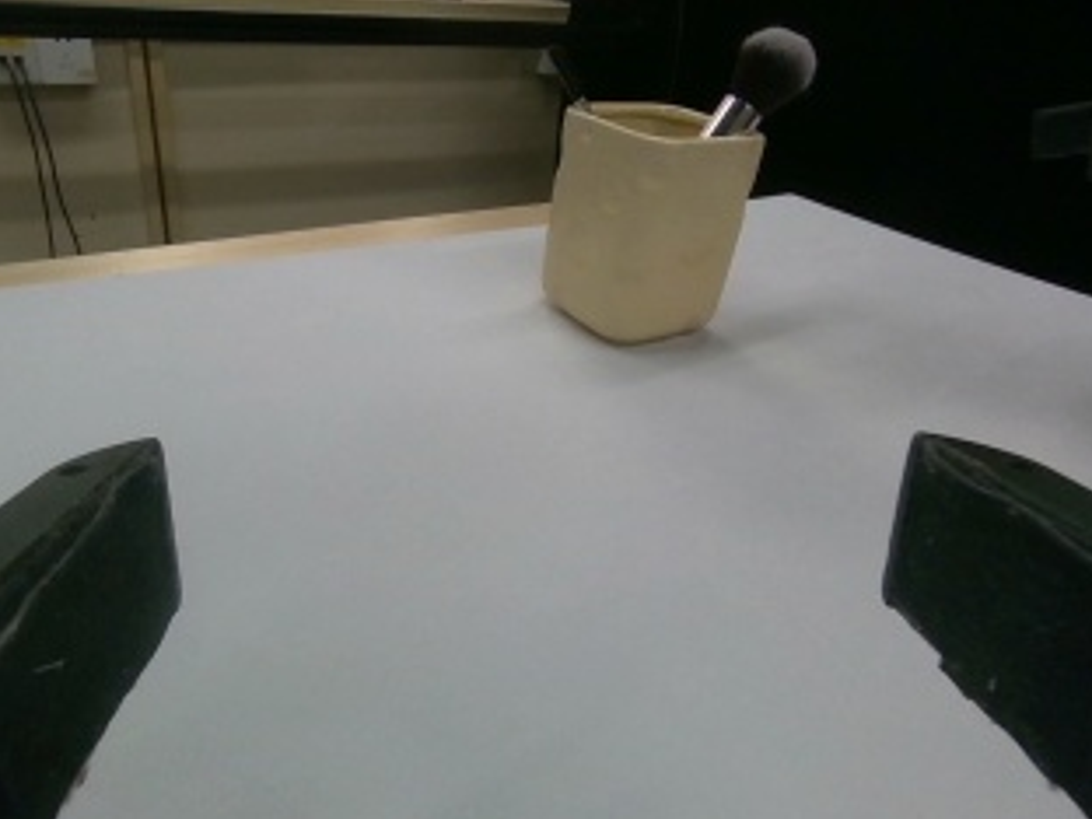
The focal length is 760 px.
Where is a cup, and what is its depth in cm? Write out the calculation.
Location: (652, 215)
Opposite edges: (549, 208), (735, 239)
Span in pixels = sqrt((735 - 549)**2 + (239 - 208)**2) = 189 px
Actual span ~ 9.8 cm
Distance from the camera = focal length * actual span / span in pixels = 760 * 9.8 / 189 = 39.4 cm
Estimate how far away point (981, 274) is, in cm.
56.2
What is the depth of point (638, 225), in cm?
36.7
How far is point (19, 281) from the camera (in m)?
0.462
